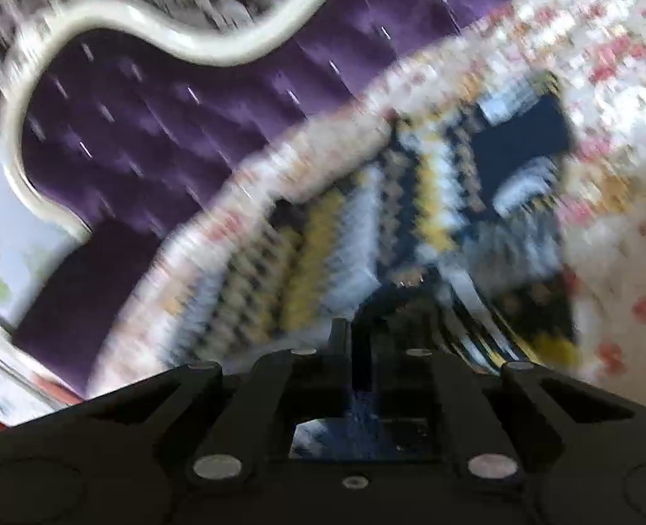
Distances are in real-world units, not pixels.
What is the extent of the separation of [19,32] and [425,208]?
3.122ft

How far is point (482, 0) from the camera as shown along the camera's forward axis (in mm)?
443

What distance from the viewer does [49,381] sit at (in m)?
0.885

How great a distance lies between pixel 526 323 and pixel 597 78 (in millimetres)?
184

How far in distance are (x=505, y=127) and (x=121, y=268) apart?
752 millimetres

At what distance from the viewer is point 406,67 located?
0.499m

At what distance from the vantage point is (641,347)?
155 mm

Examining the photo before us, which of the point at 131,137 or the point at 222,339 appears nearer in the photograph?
the point at 222,339

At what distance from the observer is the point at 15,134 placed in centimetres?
77.4

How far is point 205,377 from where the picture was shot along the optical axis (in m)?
0.086

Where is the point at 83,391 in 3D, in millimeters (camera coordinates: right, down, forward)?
(-436, 240, 746)

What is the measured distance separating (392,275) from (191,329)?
10.24 inches

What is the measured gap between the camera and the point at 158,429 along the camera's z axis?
66 mm

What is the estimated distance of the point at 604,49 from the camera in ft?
0.866

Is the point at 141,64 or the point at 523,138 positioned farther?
the point at 141,64

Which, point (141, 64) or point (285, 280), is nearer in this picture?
point (285, 280)

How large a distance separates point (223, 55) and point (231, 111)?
9.5 cm

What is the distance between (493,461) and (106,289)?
861 millimetres

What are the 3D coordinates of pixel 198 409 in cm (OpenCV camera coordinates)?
(-2.2, 2.6, 7.8)

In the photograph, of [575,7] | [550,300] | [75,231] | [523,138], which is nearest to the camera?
[550,300]

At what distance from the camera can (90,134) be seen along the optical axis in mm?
784

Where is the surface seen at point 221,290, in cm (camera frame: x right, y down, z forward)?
(-10.4, 2.9, 46.8)

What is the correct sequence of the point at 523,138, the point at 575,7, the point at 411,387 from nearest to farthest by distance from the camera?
the point at 411,387
the point at 523,138
the point at 575,7
